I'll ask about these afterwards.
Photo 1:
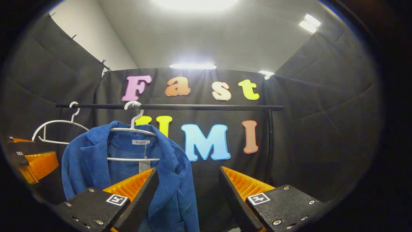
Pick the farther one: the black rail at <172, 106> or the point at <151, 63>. The point at <151, 63>
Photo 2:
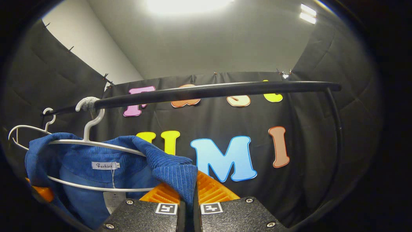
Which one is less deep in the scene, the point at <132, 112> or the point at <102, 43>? The point at <132, 112>
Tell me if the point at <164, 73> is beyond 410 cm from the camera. Nope
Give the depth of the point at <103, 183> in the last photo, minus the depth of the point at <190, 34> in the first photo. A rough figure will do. -162 cm
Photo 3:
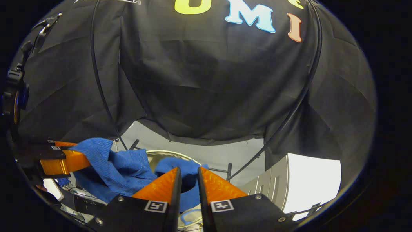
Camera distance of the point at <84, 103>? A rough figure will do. Roughly 57 cm
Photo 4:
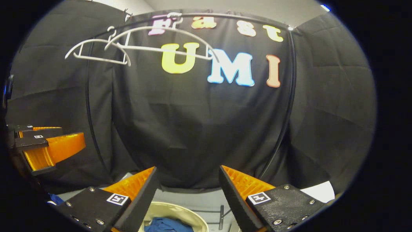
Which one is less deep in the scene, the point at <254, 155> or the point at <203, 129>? The point at <203, 129>
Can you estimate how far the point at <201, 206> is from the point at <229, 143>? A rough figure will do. Roughly 76 cm
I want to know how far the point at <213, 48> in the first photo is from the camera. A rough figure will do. Roughly 214 cm
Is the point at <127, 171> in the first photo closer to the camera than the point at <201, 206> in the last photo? Yep
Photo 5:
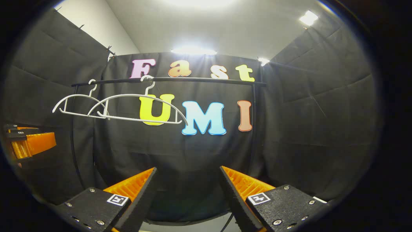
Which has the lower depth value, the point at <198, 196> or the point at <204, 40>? The point at <198, 196>
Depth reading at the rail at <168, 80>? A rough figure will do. Roughly 43 cm
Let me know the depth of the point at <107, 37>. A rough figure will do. Roughly 111 cm
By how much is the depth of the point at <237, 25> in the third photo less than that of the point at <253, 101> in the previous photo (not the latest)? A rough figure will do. 33 cm
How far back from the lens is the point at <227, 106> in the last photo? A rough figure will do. Roughly 105 cm
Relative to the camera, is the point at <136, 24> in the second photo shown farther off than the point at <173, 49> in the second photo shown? Nope
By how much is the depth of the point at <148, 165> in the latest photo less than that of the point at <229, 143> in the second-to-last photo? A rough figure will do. 17 cm
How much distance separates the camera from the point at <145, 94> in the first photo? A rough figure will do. Roughly 101 cm
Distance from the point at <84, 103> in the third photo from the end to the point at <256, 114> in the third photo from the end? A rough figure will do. Roughly 137 cm
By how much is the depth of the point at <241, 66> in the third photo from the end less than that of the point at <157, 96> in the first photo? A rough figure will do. 26 cm
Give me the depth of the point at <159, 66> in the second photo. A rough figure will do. Roughly 229 cm
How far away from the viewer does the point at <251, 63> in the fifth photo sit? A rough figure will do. Roughly 130 cm
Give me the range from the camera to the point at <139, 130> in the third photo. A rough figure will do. Roughly 124 cm
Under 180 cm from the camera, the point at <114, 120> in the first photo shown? Yep
